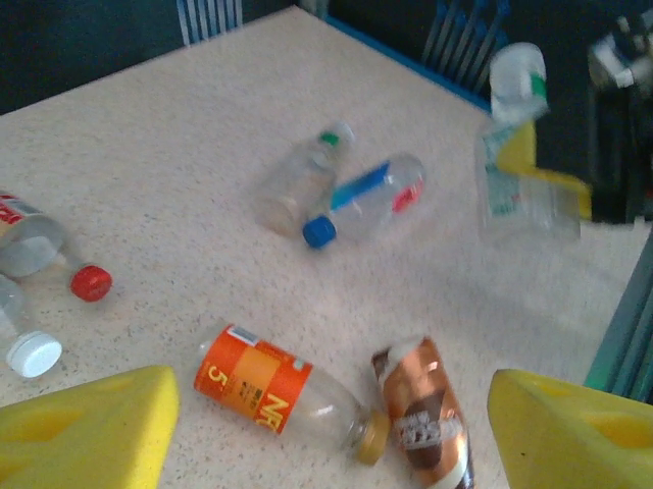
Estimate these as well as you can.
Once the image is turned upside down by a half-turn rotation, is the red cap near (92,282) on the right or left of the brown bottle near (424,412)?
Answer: right
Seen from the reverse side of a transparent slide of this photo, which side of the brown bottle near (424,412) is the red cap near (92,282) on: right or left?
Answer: right
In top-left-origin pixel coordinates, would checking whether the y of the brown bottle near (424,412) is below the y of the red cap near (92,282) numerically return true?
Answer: no
